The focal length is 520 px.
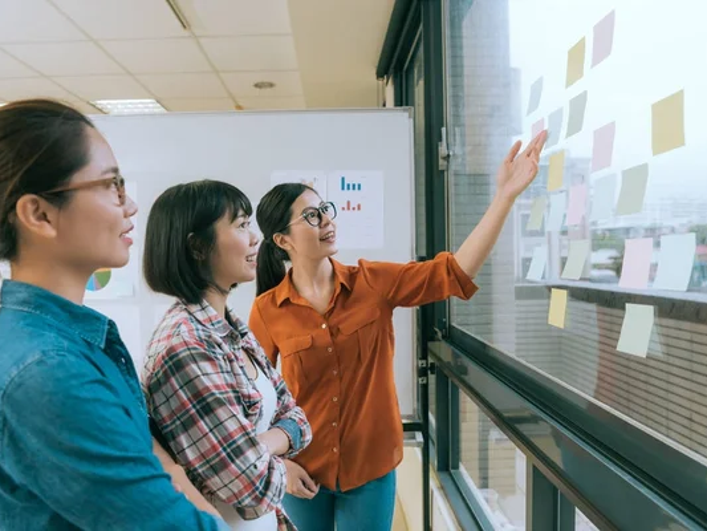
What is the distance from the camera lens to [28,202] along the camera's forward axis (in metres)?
0.64

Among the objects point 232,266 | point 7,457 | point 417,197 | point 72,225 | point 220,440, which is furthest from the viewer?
point 417,197

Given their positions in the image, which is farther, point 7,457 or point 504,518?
point 504,518

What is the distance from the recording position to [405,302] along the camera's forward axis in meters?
1.55

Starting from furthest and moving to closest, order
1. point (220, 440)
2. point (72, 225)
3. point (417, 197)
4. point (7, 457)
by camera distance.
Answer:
point (417, 197)
point (220, 440)
point (72, 225)
point (7, 457)

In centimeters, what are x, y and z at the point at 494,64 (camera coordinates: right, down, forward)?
(41, -58, 151)

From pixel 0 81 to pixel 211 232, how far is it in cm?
416

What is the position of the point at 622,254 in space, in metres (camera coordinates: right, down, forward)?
(0.42, -0.02, 0.82)

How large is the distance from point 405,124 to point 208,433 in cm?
172

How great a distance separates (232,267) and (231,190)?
17 cm

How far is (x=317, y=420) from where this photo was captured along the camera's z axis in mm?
1521

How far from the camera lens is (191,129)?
7.42 feet

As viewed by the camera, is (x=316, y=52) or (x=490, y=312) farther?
(x=316, y=52)

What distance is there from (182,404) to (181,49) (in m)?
3.31

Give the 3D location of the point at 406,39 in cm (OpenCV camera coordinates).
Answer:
(28, -119, 274)

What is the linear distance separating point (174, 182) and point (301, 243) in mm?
1012

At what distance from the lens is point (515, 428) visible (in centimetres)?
119

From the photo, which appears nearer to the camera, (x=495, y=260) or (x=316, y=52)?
(x=495, y=260)

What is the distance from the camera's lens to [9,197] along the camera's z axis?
64 centimetres

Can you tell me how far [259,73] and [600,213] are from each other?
371cm

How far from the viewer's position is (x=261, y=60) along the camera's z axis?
3804 millimetres

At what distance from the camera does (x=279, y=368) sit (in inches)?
72.1

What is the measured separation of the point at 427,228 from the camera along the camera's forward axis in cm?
222
